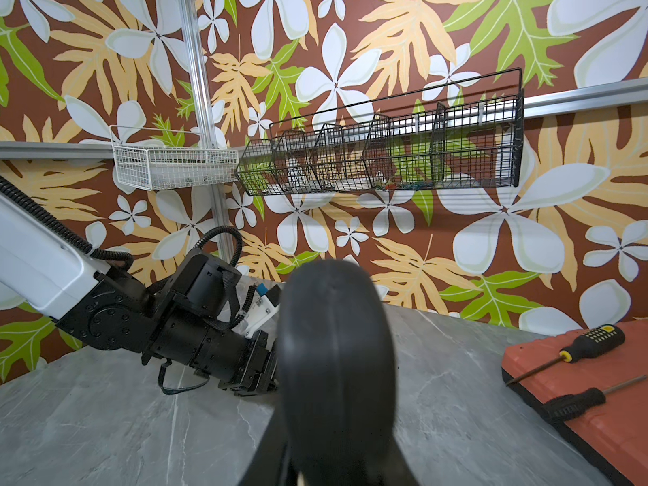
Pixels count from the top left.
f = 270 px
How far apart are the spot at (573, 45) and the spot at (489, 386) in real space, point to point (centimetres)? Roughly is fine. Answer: It's about 51 centimetres.
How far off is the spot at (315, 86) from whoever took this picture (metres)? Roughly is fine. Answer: It's about 0.67 metres away.
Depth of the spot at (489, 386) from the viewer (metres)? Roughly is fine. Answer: Close to 0.41 metres.
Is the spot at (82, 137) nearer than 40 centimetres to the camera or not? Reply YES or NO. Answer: NO
